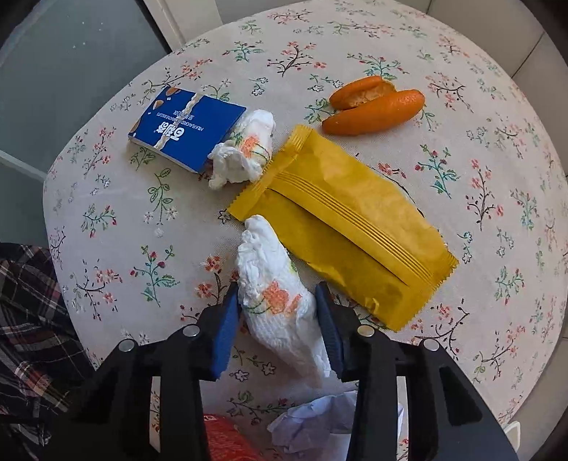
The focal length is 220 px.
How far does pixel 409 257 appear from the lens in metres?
0.108

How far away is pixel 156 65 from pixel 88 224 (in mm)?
195

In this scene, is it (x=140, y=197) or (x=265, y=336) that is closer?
(x=265, y=336)

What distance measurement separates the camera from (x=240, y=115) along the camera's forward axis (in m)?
0.131

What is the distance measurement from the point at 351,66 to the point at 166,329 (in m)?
0.256

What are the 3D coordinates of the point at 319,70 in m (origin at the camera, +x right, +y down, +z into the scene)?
(0.031, -0.137, 0.155)

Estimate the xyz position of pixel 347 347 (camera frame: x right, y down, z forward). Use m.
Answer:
(0.023, 0.043, 0.072)

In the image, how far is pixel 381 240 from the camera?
11.1 centimetres

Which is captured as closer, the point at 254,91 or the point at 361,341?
the point at 361,341

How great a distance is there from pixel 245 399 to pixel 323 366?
0.061 metres

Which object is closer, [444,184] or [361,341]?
[361,341]

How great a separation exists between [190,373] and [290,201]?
0.316 feet

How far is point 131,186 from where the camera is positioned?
0.150 metres

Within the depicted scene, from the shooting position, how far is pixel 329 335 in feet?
0.278

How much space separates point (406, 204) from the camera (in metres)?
0.115

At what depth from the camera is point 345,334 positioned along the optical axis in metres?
0.077

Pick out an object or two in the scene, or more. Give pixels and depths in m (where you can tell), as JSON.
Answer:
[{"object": "yellow wrapper", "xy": [341, 226], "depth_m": 0.113}, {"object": "pale crumpled paper", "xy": [312, 426]}, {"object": "blue snack box", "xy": [189, 128], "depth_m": 0.133}, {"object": "crumpled white paper towel", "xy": [276, 295], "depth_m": 0.105}, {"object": "table", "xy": [138, 248], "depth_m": 0.139}]

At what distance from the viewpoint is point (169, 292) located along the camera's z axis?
13.1cm
